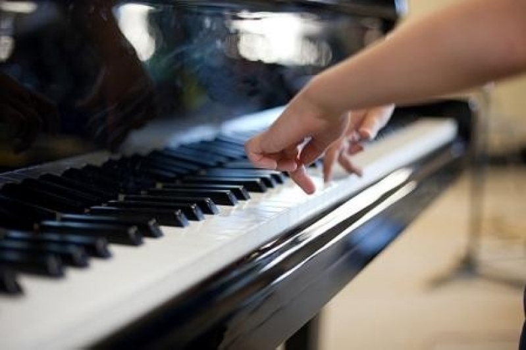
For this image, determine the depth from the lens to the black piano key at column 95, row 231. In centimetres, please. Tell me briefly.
I'd say 77.7 centimetres.
